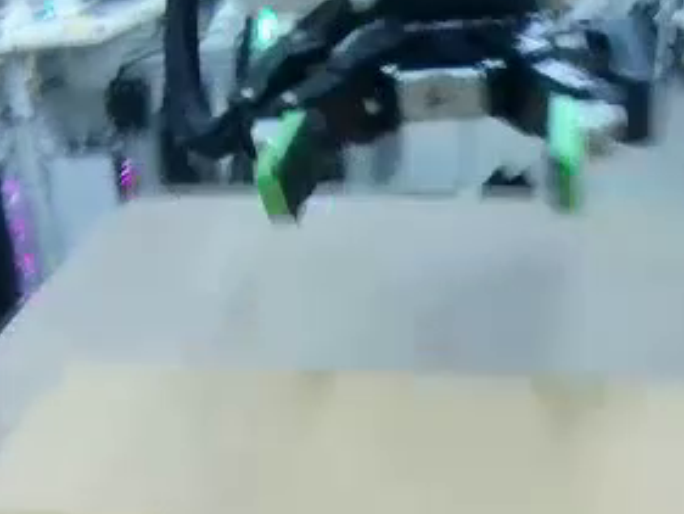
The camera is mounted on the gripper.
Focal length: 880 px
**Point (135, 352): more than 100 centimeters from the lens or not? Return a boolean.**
False

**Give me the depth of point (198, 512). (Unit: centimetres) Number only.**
29.0

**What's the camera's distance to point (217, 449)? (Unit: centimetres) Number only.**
31.9

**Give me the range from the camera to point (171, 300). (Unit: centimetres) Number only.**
63.9

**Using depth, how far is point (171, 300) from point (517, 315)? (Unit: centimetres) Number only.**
24.9

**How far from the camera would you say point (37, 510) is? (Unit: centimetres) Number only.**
29.2

